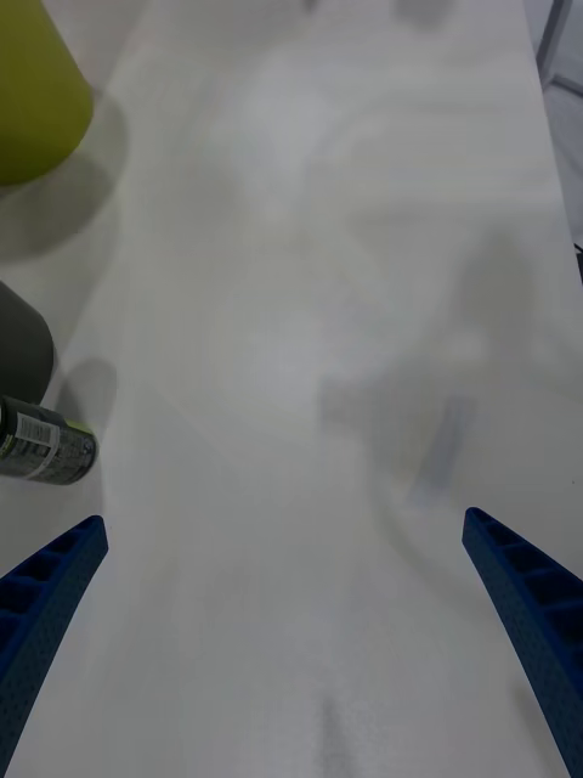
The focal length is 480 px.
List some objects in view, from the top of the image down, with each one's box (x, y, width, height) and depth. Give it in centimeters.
- yellow-green cup: [0, 0, 92, 185]; 43.7 cm
- black spray can: [0, 398, 98, 87]; 31.5 cm

